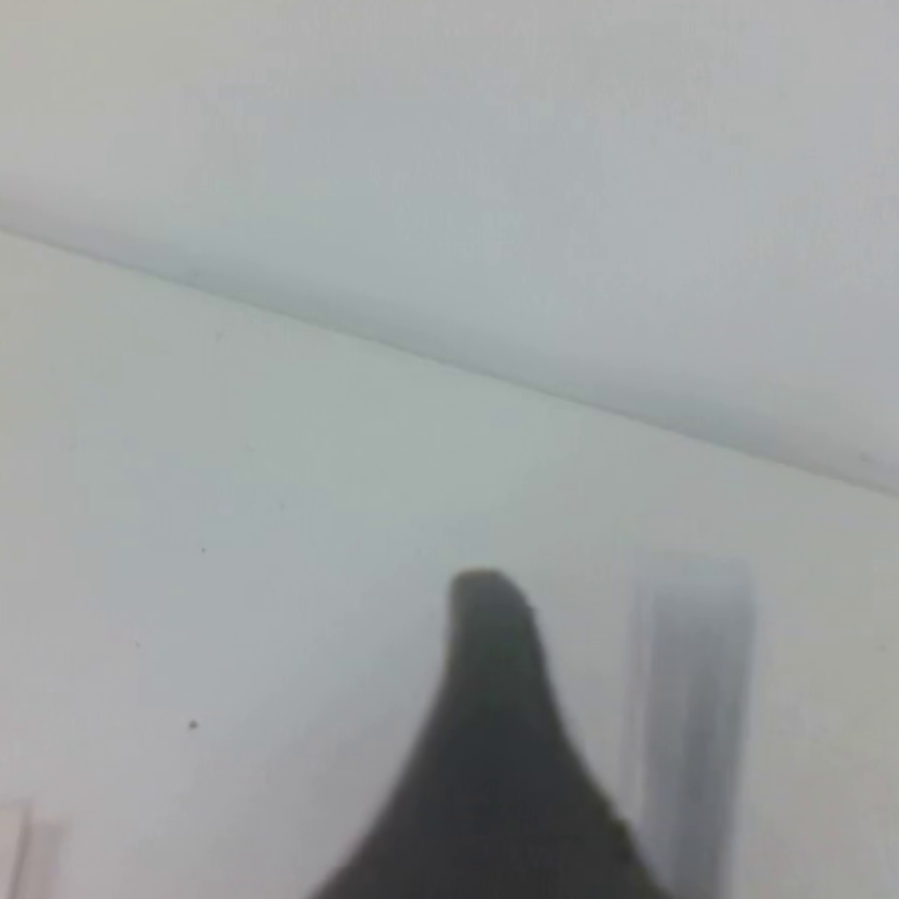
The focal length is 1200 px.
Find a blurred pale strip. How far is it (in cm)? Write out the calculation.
Location: (690, 710)
Endpoints: (630, 724), (744, 732)
Span in pixels = √((744 − 630)² + (732 − 724)²) = 114 px
True span ≈ 3.2 cm
Depth = focal length × true span ÷ span in pixels = 1200 × 3.2 ÷ 114 = 33.7 cm
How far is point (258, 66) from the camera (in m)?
0.526
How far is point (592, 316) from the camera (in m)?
0.494
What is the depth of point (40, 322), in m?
0.636
